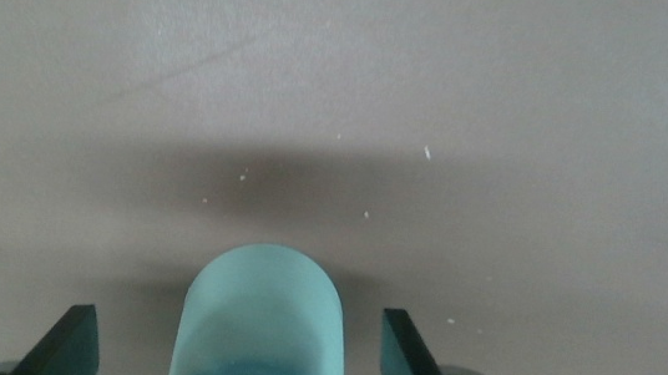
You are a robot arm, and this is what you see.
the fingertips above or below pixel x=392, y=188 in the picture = below
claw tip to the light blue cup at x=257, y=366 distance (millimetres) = 25
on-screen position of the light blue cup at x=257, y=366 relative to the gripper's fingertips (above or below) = below
